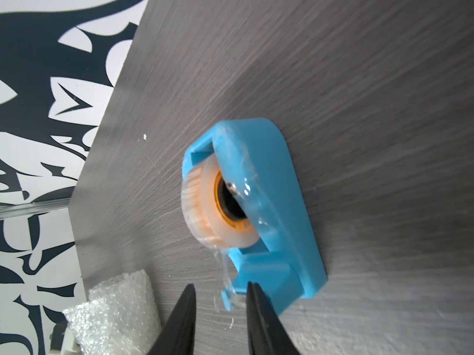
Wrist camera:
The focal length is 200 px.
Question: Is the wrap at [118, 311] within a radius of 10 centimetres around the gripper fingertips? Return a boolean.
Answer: False

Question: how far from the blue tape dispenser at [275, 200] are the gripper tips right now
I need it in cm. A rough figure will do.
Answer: Approx. 5 centimetres

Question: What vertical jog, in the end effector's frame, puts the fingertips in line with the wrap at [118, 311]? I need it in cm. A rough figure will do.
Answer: Down: 14 centimetres

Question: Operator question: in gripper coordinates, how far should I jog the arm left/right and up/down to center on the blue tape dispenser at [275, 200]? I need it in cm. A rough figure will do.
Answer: Right: 2 centimetres; up: 3 centimetres

